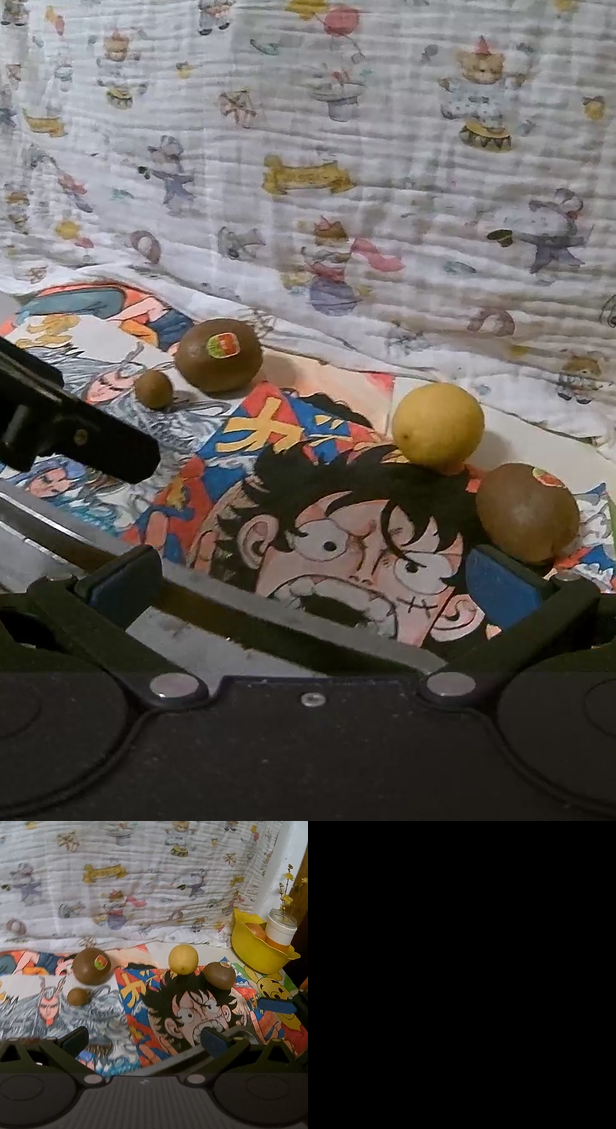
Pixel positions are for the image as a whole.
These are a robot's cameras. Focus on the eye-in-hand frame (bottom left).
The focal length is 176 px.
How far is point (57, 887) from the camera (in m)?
0.212
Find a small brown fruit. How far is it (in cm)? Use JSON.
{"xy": [77, 997], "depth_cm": 22.7}
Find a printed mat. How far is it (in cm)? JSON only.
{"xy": [25, 1001], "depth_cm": 21.2}
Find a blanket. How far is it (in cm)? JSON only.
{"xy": [119, 880], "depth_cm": 24.4}
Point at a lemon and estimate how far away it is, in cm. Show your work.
Location: (182, 960)
Endpoints: (183, 944), (183, 975)
Apparent size = 975 − 944 = 31 px
True size ≈ 5.5 cm
Depth = focal length × true size ÷ apparent size = 176 × 5.5 ÷ 31 = 31.2 cm
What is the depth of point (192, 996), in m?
0.292
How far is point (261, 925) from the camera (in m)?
0.417
